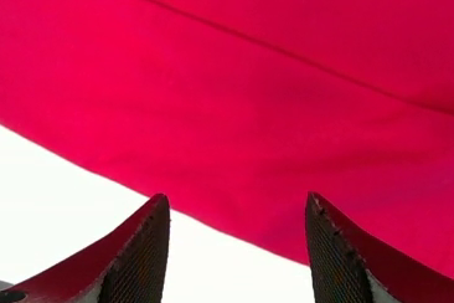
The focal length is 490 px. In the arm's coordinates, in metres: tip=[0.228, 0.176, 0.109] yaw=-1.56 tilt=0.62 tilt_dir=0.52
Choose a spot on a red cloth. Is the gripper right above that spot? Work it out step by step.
Red cloth: pixel (237, 21)
Going straight down, the gripper lands at: (305, 107)
Gap right in the image: about -0.035 m
Gap up in the image: about 0.039 m
Image right, in the arm's axes = (cos(yaw), sin(yaw)) = (cos(-1.56), sin(-1.56)) = (0.011, -1.000)
Image up, in the arm's axes = (-sin(yaw), cos(yaw)) = (1.000, 0.011)
Move = gap right * image right + gap up * image up = -0.035 * (0.011, -1.000) + 0.039 * (1.000, 0.011) = (0.039, 0.035) m
Target = tip + move = (0.228, 0.176) + (0.039, 0.035) = (0.267, 0.211) m
Length of the move = sqrt(0.039^2 + 0.035^2) = 0.052 m
Lined up (within 0.02 m)? 0.052 >= 0.02, so no
